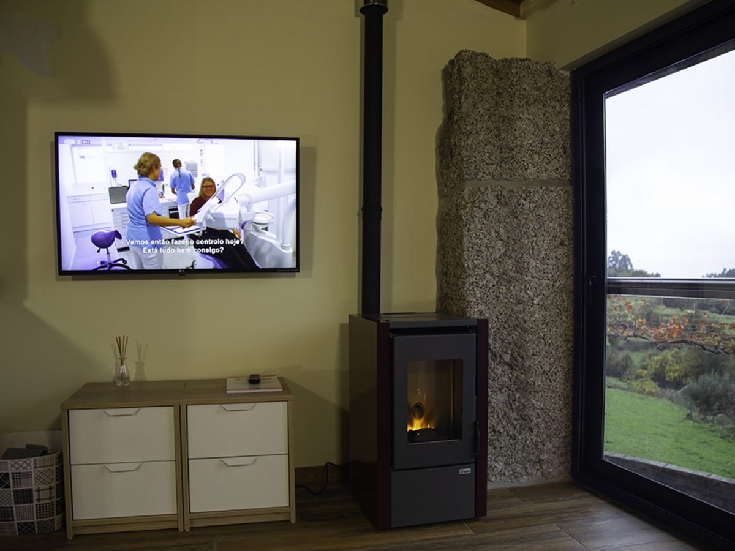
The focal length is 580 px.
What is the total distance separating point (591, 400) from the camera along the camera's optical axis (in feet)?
9.42

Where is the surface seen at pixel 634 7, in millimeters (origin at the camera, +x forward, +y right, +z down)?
(2448, 1127, -1132)

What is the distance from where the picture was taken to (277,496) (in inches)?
97.8

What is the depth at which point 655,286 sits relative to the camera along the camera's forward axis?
2.51 meters

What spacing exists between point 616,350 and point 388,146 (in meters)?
1.52

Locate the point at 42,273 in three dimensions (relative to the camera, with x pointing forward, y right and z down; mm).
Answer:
(2729, -1534, -7)

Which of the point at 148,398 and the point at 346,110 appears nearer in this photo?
the point at 148,398

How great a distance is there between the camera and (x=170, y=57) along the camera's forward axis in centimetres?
282

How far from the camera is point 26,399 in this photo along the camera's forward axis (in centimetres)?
273

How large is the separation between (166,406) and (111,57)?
1.68m

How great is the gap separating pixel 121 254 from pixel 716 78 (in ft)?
8.52

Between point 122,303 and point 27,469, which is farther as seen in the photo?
point 122,303

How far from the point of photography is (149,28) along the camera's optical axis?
9.17ft

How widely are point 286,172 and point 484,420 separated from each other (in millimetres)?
1464

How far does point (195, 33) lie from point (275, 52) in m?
0.39

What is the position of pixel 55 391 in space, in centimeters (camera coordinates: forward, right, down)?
(276, -149, 55)

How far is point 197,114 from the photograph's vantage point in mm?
2838

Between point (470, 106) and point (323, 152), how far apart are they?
769 millimetres

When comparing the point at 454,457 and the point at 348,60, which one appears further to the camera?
the point at 348,60

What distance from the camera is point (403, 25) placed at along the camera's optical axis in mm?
3071

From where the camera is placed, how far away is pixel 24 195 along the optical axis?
107 inches
